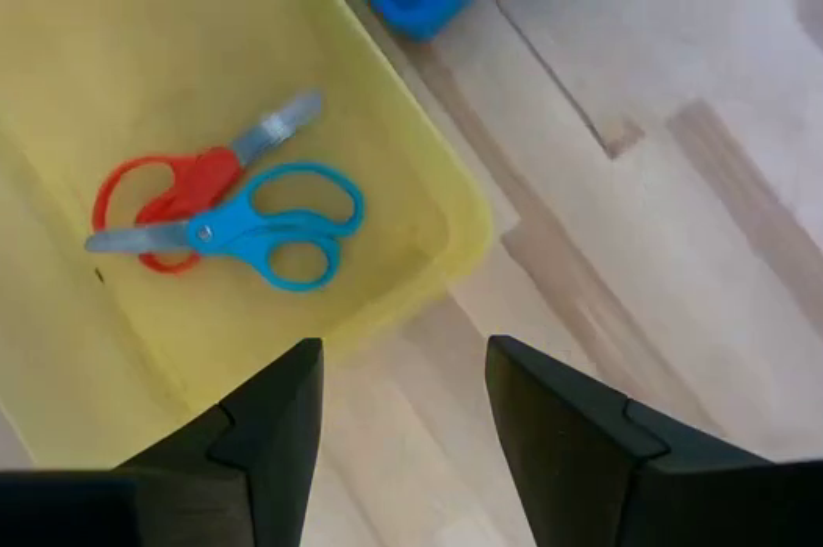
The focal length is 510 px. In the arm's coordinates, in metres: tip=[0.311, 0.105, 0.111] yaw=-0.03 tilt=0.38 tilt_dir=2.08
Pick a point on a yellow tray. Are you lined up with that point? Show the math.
Yellow tray: pixel (97, 83)
Where the gripper would land: (446, 311)
Offset right in the picture ~ -0.168 m
Offset up in the picture ~ 0.110 m
Picture right, in the arm's axes = (cos(yaw), sin(yaw)) = (cos(-0.03), sin(-0.03)) = (1.000, -0.030)
Picture up, in the arm's axes = (-sin(yaw), cos(yaw)) = (0.030, 1.000)
Move = offset right * picture right + offset up * picture up = -0.168 * (1.000, -0.030) + 0.110 * (0.030, 1.000) = (-0.165, 0.115) m
Target = tip + move = (0.311, 0.105) + (-0.165, 0.115) = (0.146, 0.220) m
Length of the move = sqrt((-0.165)**2 + 0.115**2) = 0.201 m
Lined up (within 0.02 m)? 0.201 >= 0.02, so no
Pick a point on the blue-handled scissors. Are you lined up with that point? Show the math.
Blue-handled scissors: pixel (240, 233)
Where the gripper would land: (446, 311)
Offset right in the picture ~ -0.089 m
Offset up in the picture ~ 0.034 m
Picture right, in the arm's axes = (cos(yaw), sin(yaw)) = (cos(-0.03), sin(-0.03)) = (1.000, -0.030)
Picture up, in the arm's axes = (-sin(yaw), cos(yaw)) = (0.030, 1.000)
Move = offset right * picture right + offset up * picture up = -0.089 * (1.000, -0.030) + 0.034 * (0.030, 1.000) = (-0.088, 0.037) m
Target = tip + move = (0.311, 0.105) + (-0.088, 0.037) = (0.223, 0.142) m
Length of the move = sqrt((-0.088)**2 + 0.037**2) = 0.095 m
Lined up (within 0.02 m)? 0.095 >= 0.02, so no
